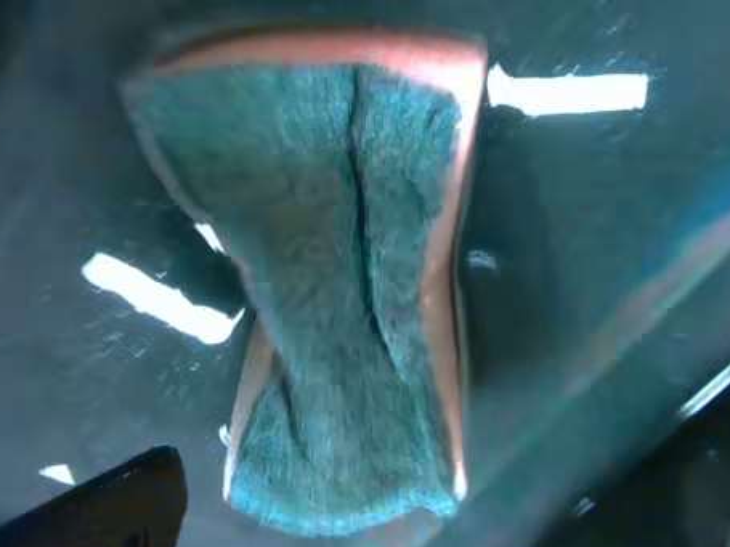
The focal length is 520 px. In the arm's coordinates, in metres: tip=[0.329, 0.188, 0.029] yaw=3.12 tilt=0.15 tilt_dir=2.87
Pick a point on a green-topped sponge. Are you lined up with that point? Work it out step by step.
Green-topped sponge: pixel (348, 275)
Going straight down, the gripper lands at: (424, 421)
Offset right in the image ≈ -0.013 m
Offset up in the image ≈ 0.033 m
Image right, in the arm's axes = (cos(yaw), sin(yaw)) = (cos(3.12), sin(3.12)) = (-1.000, 0.022)
Image up, in the arm's axes = (-sin(yaw), cos(yaw)) = (-0.022, -1.000)
Move = offset right × image right + offset up × image up = -0.013 × (-1.000, 0.022) + 0.033 × (-0.022, -1.000) = (0.012, -0.033) m
Goal = tip + move = (0.329, 0.188) + (0.012, -0.033) = (0.341, 0.155) m
Distance to move = √(0.012² + (-0.033)²) = 0.035 m
Lined up (within 0.02 m)? 0.035 ≥ 0.02, so no
